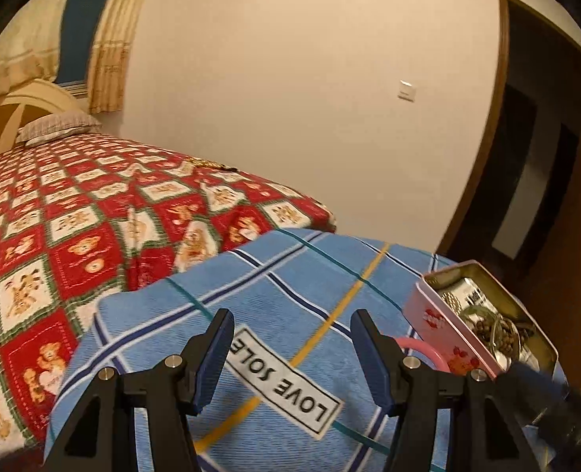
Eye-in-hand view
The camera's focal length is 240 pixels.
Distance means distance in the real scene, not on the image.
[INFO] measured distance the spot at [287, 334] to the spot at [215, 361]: 10.3 centimeters
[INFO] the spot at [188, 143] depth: 166.2 centimeters
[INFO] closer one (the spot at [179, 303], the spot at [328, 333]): the spot at [179, 303]
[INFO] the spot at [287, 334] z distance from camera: 17.8 centimeters
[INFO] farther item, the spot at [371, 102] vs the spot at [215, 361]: the spot at [371, 102]
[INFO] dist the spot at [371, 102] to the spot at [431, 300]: 118.8 centimeters
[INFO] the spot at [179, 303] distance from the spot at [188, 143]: 182.6 centimeters
